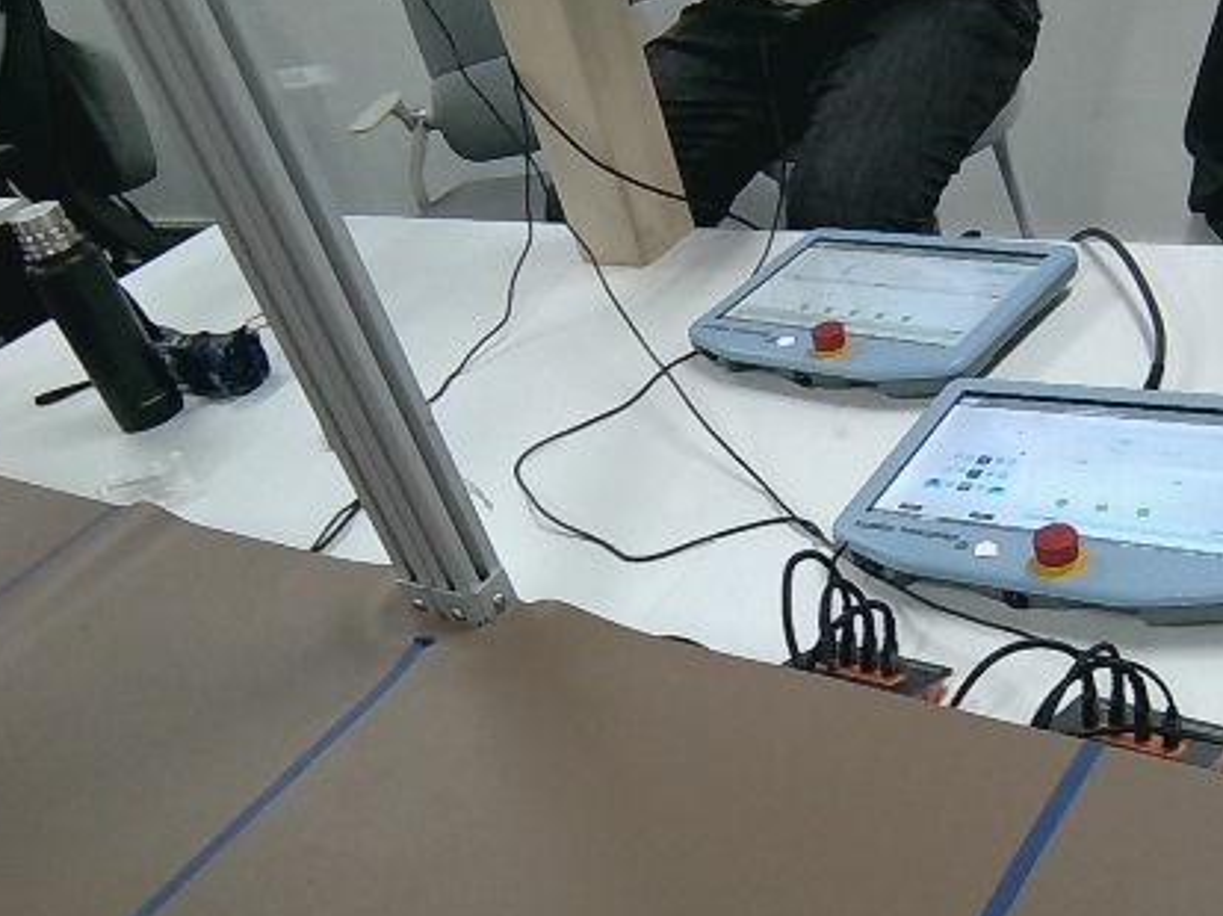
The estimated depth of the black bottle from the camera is 1.33 meters.
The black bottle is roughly 0.07 meters across.
